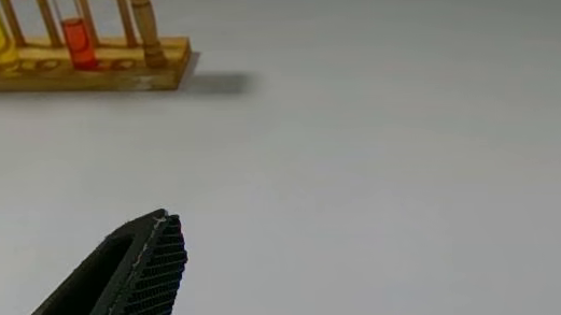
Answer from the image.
> Straight-line distance, the spot at (431, 170) to the spot at (241, 243) in cm?
15.2 centimeters
> Give the 3D distance separating the spot at (271, 128) and the spot at (415, 9). [cm]
27.1 centimeters
> If you measured straight from the spot at (260, 190) to the spot at (243, 94) with a ruler, what would you get in cm?
14.1 centimeters
> Depth-wise, which is further back, the spot at (243, 94) or the spot at (431, 170)?
the spot at (243, 94)
> Can you tell how far the spot at (241, 243) is from the camera in cm?
41.9 centimeters
> Let me know the depth of the spot at (415, 9). [cm]
73.0 centimeters
